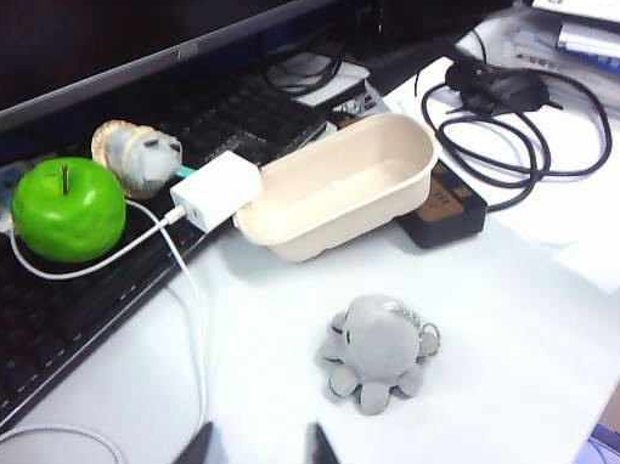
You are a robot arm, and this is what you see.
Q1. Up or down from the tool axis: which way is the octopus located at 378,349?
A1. Down.

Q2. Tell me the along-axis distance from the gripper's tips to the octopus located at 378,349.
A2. 8.9 inches.

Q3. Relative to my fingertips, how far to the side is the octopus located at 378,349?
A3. Right by 2.0 inches.

